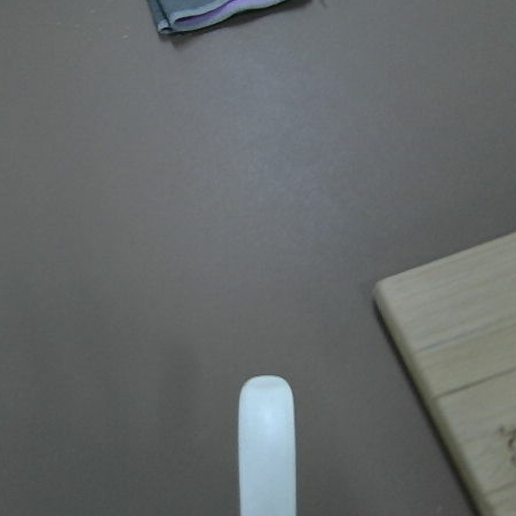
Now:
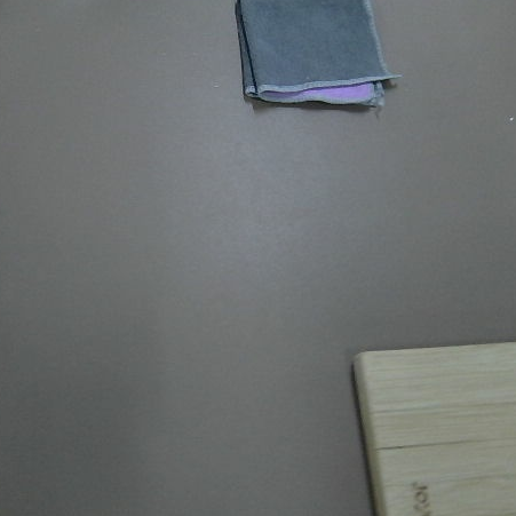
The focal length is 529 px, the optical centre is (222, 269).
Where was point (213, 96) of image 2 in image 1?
[125, 50]
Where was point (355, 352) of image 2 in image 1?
[372, 285]
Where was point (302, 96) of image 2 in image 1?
[226, 12]
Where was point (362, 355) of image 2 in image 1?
[380, 284]
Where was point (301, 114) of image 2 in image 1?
[231, 33]
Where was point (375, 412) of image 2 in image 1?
[420, 351]
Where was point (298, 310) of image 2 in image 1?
[288, 257]
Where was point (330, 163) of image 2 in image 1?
[280, 74]
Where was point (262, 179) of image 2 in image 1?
[205, 120]
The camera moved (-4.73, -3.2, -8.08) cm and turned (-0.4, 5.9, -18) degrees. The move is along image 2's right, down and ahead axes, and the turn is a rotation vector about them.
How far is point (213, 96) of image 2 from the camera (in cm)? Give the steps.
Match in image 1: (125, 50)
Lens distortion: small
With the camera's turn undone = (125, 50) rotated by (0.4, -5.9, 18) degrees = (143, 14)
Shift in y = 14 - 96 = -82 px
Pixels from centre = 14 - 269 = -255 px
Depth = (focal length * move down - pixels from centre * move ahead) / shift = (529 * (-3.2) - (-255) * (-8.08)) / (-82) = (-1692.8 - 2060.4) / (-82) = -3753.2 / (-82) = 45.8 cm
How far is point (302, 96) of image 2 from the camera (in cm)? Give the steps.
Match in image 1: (226, 12)
Lens distortion: small
With the camera's turn undone = (226, 12) rotated by (0.4, -5.9, 18) degrees = (252, 14)
Shift in y = 14 - 96 = -82 px
Pixels from centre = 14 - 269 = -255 px
Depth = (focal length * move down - pixels from centre * move ahead) / shift = (529 * (-3.2) - (-255) * (-8.08)) / (-82) = (-1692.8 - 2060.4) / (-82) = -3753.2 / (-82) = 45.8 cm
